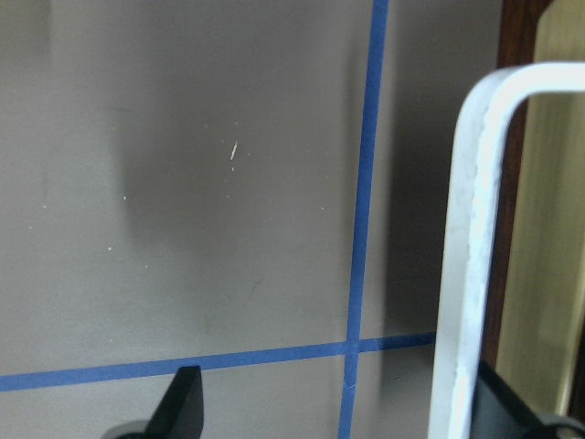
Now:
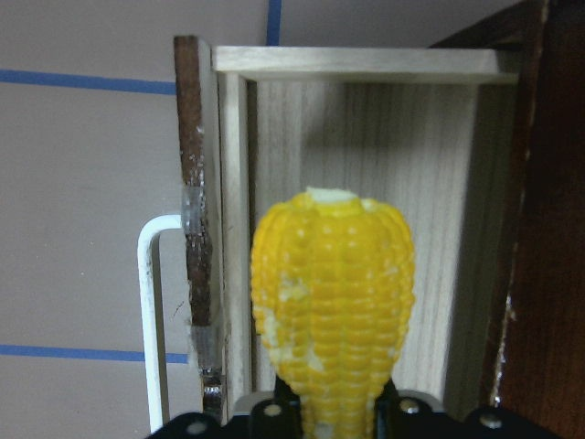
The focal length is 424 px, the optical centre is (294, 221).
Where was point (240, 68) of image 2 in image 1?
out of view
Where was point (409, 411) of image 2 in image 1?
on the gripper
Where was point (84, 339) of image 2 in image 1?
[114, 349]
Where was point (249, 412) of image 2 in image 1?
on the gripper
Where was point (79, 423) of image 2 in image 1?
out of view
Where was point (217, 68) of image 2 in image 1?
out of view
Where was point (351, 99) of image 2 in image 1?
out of view
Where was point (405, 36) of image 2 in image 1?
out of view
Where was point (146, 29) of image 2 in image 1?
out of view
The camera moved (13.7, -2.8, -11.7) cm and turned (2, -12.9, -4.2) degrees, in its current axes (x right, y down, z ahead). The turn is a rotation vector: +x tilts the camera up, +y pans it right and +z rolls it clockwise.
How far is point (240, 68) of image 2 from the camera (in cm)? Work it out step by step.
Match in image 1: out of view, so can't triangulate
Depth by eye ≈ 17.8 cm
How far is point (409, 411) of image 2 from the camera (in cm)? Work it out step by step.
Match in image 1: it moves with the camera, so can't triangulate
Depth by eye ≈ 11.1 cm
